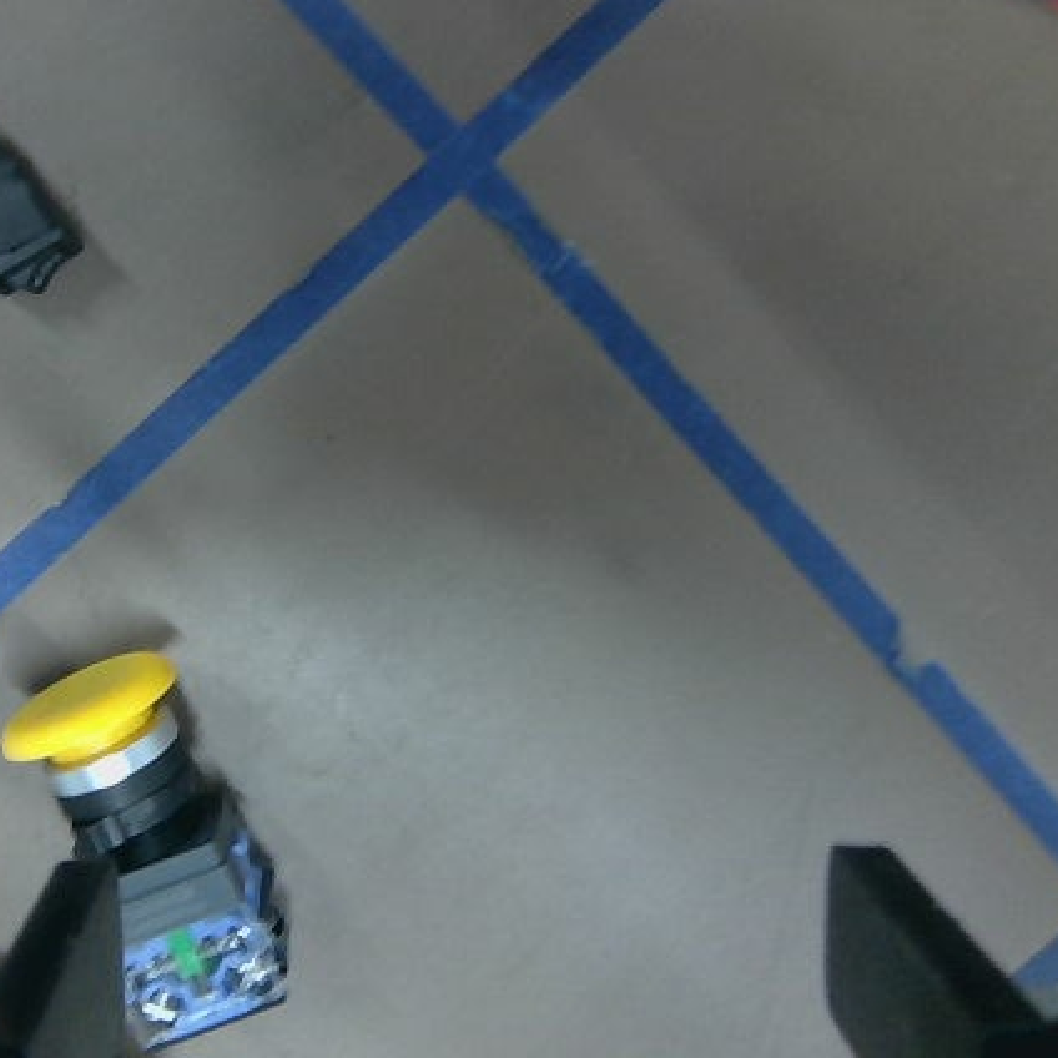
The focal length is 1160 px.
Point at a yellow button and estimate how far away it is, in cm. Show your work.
Location: (93, 709)
Edges: (5, 756), (175, 671)
Size in the image = √((175 − 5)² + (756 − 671)²) = 190 px
True size ≈ 3.8 cm
Depth = focal length × true size / size in the image = 1160 × 3.8 / 190 = 23.2 cm
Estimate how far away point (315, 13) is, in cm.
25.5
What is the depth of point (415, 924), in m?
0.275
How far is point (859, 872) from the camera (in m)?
0.136
